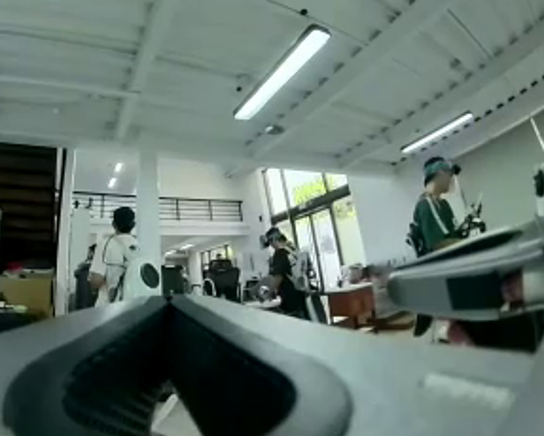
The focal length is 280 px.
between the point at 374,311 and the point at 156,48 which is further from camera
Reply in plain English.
My answer is the point at 374,311.
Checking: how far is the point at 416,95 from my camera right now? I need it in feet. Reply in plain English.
11.7 feet.
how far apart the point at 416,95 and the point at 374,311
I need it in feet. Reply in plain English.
Straight line: 10.0 feet.
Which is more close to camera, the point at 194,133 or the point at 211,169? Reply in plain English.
Looks like the point at 194,133.
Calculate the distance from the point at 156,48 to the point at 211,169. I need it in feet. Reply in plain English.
Just about 13.3 feet.
